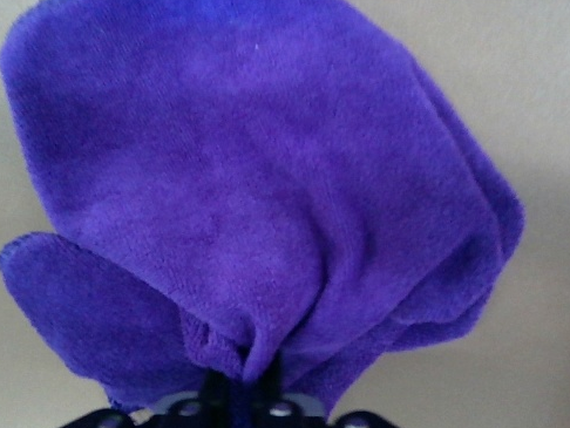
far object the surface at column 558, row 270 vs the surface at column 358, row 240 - the surface at column 558, row 270
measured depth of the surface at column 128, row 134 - 14.7 cm
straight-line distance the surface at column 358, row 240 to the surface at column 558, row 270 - 8.3 cm
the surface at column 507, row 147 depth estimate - 15.6 cm
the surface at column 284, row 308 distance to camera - 13.5 cm
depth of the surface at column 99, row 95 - 14.4 cm
